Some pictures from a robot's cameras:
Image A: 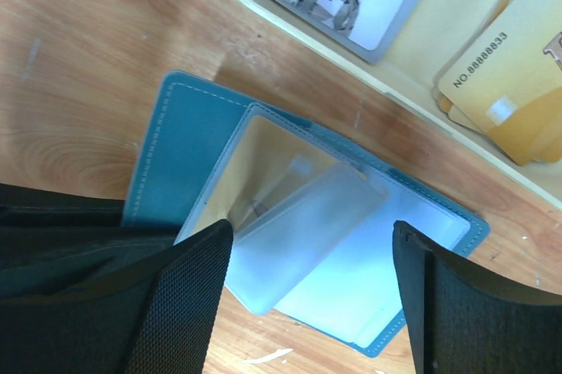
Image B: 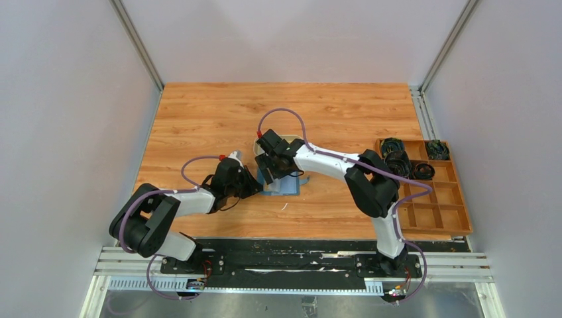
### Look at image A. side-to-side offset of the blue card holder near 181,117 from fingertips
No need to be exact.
5 cm to the left

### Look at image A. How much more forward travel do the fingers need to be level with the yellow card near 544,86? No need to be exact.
3 cm

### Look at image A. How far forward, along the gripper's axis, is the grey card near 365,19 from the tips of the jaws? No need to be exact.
5 cm

